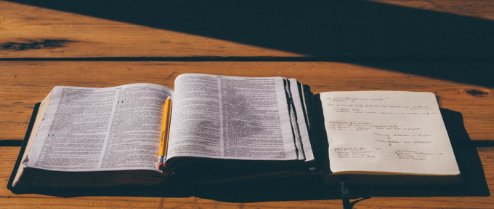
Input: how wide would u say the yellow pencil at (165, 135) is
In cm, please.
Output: about 0.8cm
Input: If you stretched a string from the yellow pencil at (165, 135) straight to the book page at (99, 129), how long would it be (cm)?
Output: about 7.6cm
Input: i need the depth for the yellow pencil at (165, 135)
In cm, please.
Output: about 45.7cm
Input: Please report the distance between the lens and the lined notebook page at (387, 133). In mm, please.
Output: about 478mm
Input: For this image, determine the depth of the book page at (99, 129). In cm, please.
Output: about 46.9cm
